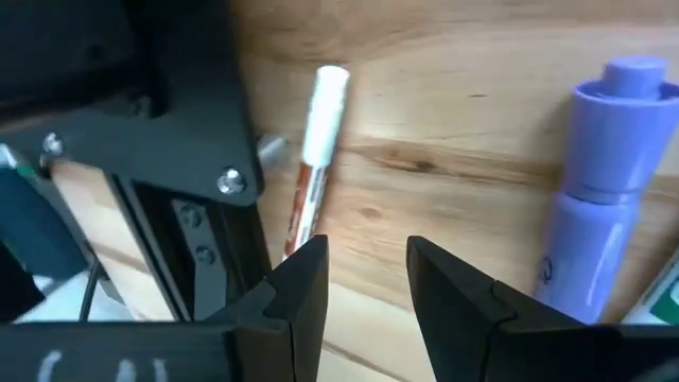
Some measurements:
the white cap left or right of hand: left
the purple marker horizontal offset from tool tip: 4 cm to the right
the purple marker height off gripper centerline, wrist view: 5 cm up
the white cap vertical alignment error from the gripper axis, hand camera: 5 cm up
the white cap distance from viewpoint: 10 cm
